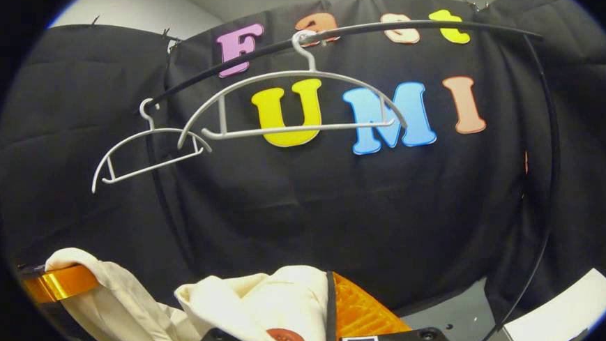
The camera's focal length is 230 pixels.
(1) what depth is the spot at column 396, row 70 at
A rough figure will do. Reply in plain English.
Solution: From the lens, the spot at column 396, row 70 is about 79cm away.
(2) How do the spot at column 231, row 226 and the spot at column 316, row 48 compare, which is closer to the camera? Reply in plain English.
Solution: Comparing the spot at column 231, row 226 with the spot at column 316, row 48, the nearer to the camera is the spot at column 316, row 48.
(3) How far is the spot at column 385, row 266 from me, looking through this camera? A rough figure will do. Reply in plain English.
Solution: The depth of the spot at column 385, row 266 is 91cm.
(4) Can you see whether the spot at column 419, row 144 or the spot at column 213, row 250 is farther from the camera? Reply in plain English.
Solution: Of the pair the spot at column 419, row 144 and the spot at column 213, row 250, the one farther out is the spot at column 213, row 250.
